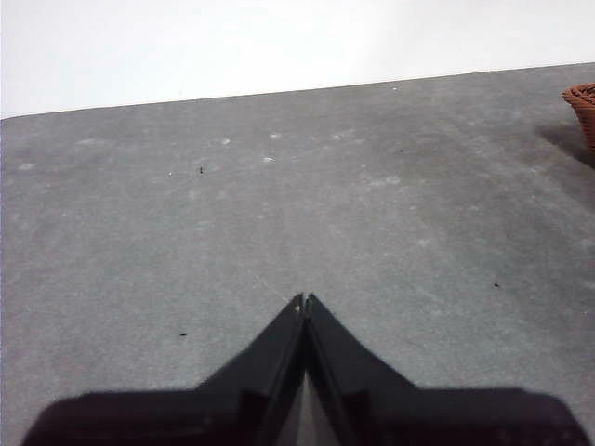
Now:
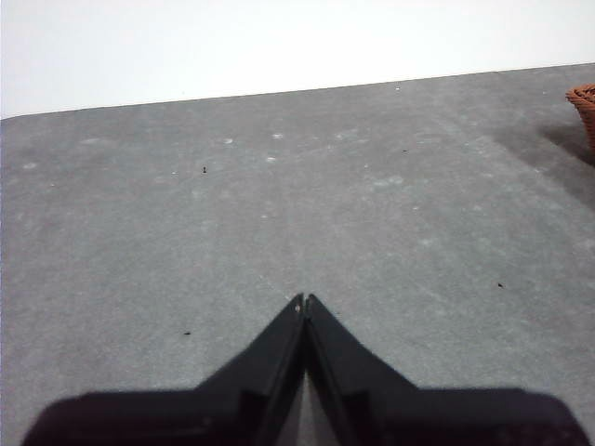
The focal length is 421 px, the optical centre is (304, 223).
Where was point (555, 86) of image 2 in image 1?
[552, 86]
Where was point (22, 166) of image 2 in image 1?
[19, 167]
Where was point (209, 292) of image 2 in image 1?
[205, 293]
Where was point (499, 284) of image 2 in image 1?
[496, 284]
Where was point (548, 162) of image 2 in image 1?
[545, 161]
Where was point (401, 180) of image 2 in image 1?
[397, 180]
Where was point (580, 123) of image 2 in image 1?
[577, 122]
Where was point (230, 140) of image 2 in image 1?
[227, 141]
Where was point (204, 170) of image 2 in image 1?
[200, 170]
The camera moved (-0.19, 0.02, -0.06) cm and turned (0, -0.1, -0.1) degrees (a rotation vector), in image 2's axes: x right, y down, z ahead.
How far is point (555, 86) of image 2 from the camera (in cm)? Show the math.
Same point in image 1: (552, 86)
Lens distortion: small
Corrected for the turn = (552, 86) rotated by (0, 0.1, 0.1) degrees = (553, 86)
Parallax in x = 553 - 555 = -2 px, too small to triangulate
Depth by eye: about 67.2 cm
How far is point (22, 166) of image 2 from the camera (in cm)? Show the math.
Same point in image 1: (19, 167)
Lens distortion: small
Corrected for the turn = (19, 167) rotated by (0, 0.1, 0.1) degrees = (20, 167)
Parallax in x = 20 - 22 = -2 px, too small to triangulate
Depth by eye: about 50.2 cm
